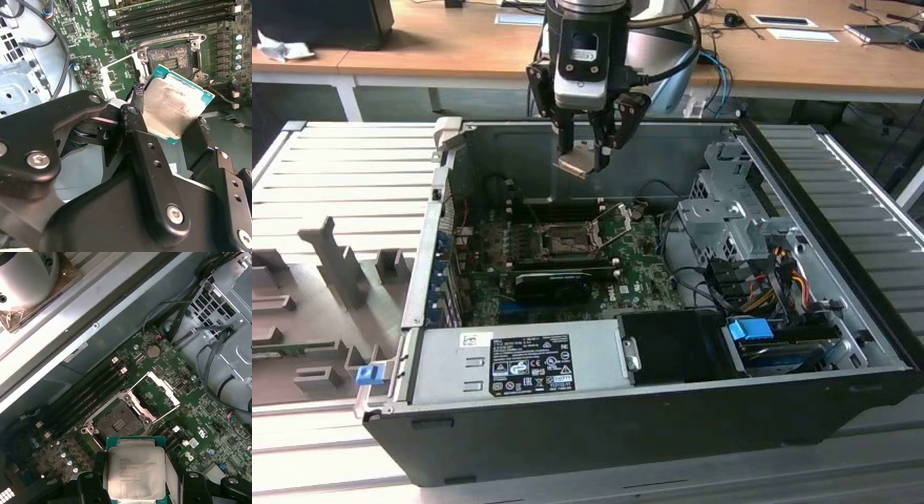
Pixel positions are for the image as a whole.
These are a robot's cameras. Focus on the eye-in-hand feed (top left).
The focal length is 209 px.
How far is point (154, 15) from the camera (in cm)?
25.8
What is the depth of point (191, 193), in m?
0.083
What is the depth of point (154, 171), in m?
0.074
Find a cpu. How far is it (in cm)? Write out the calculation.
Pixel: (175, 108)
Edges: (144, 91), (193, 120)
Apparent size = sqrt((193 - 144)**2 + (120 - 91)**2) = 57 px
True size ~ 4.1 cm
Distance from the camera = focal length * true size / apparent size = 209 * 4.1 / 57 = 15.0 cm
